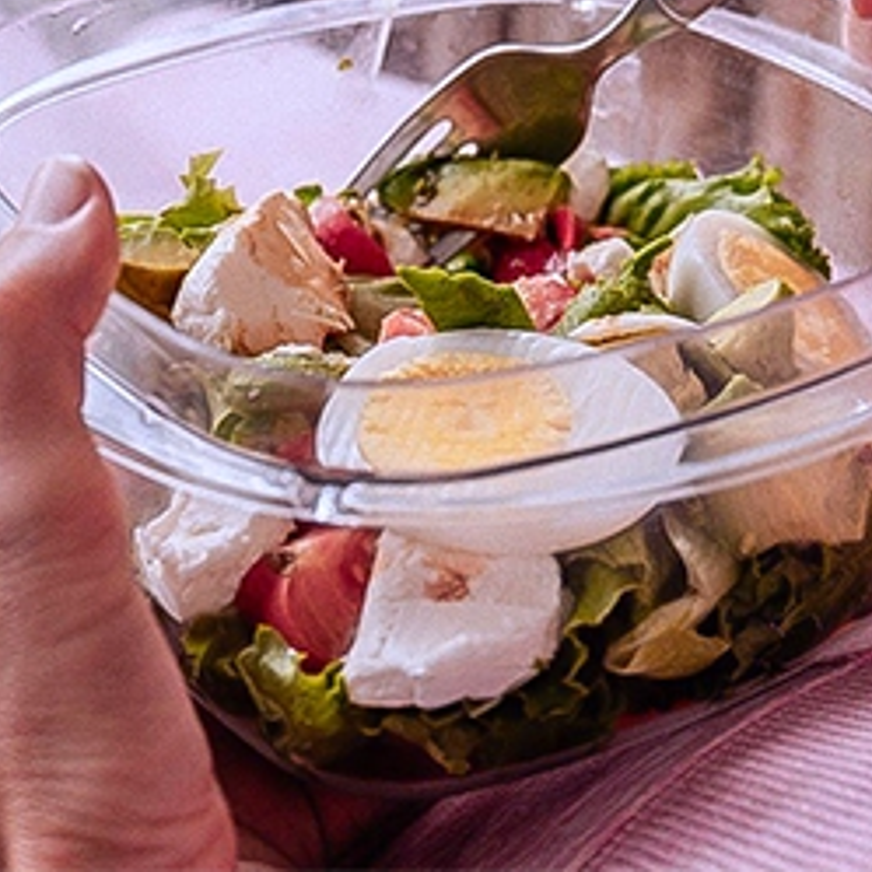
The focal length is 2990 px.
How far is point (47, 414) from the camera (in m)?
0.388
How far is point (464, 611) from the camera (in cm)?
41.2
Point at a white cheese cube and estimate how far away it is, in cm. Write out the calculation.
Pixel: (450, 625)
Endpoints: (344, 656), (565, 597)
Size in the image = sqrt((565 - 344)^2 + (656 - 597)^2) = 229 px
Actual size ≈ 3.2 cm
Depth = focal length * actual size / size in the image = 2990 * 3.2 / 229 = 41.8 cm
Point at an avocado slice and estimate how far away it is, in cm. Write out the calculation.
Pixel: (478, 194)
Endpoints: (379, 190), (565, 197)
Size in the image = sqrt((565 - 379)^2 + (197 - 190)^2) = 186 px
Actual size ≈ 3.2 cm
Depth = focal length * actual size / size in the image = 2990 * 3.2 / 186 = 51.4 cm
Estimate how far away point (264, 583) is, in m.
0.423
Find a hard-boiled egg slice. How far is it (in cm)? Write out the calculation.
Pixel: (502, 428)
Endpoints: (323, 411), (681, 457)
Size in the image = sqrt((681 - 323)^2 + (457 - 411)^2) = 361 px
Actual size ≈ 4.9 cm
Depth = focal length * actual size / size in the image = 2990 * 4.9 / 361 = 40.6 cm
